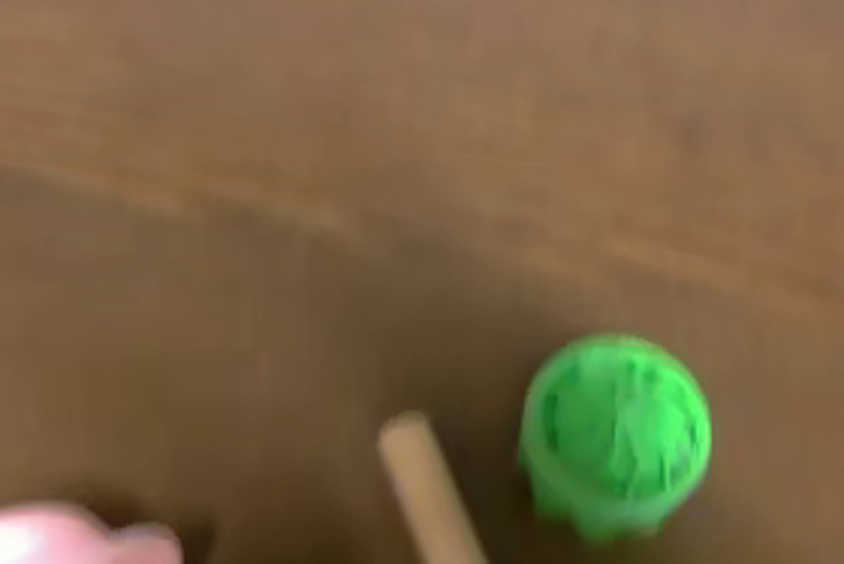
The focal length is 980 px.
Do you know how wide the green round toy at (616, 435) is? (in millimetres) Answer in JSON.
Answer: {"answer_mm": 51}
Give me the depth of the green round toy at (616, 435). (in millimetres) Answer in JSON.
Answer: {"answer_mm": 259}
